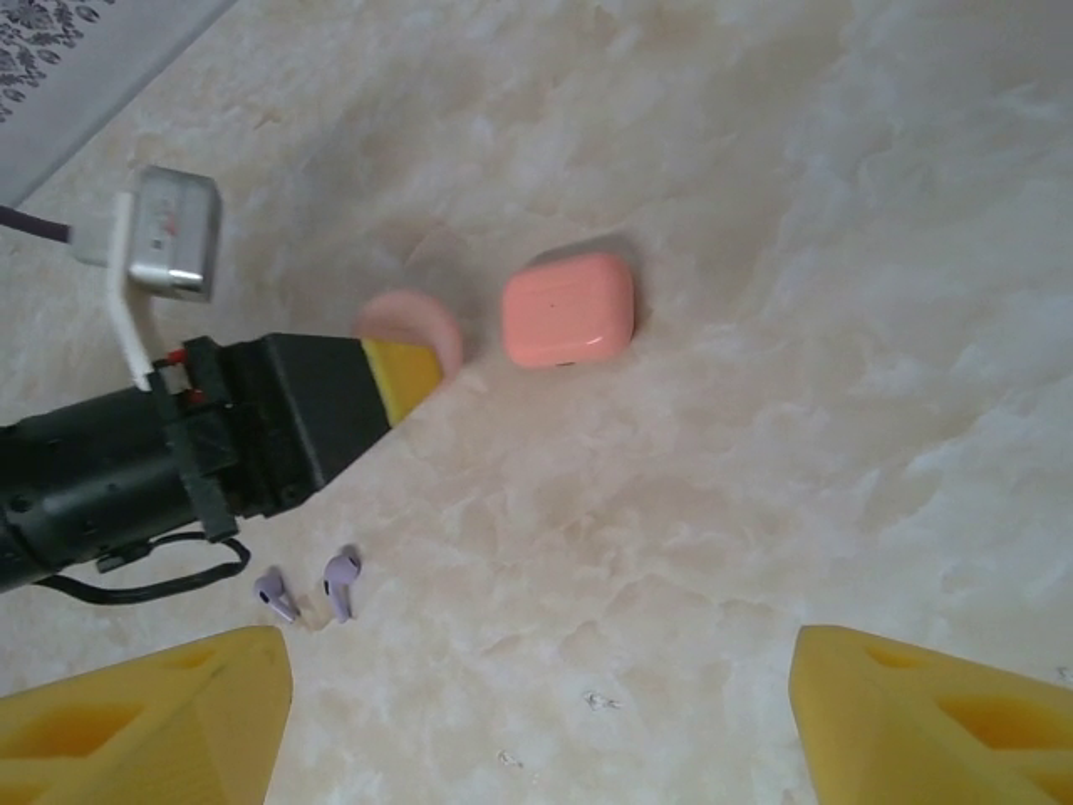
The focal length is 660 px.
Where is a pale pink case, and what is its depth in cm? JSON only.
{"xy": [567, 309], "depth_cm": 26.8}
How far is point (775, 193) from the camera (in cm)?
25.1
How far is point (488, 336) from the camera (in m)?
0.313
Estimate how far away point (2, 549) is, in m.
0.215
